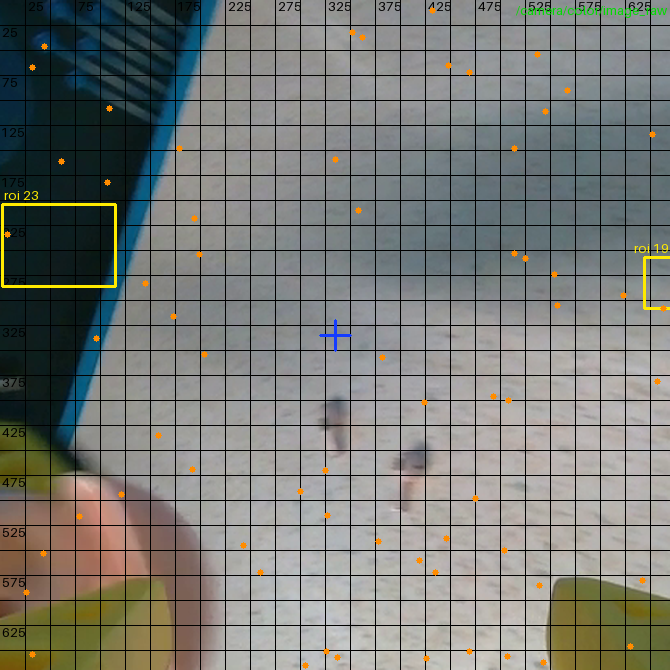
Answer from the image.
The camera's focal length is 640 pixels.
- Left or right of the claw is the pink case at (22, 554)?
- left
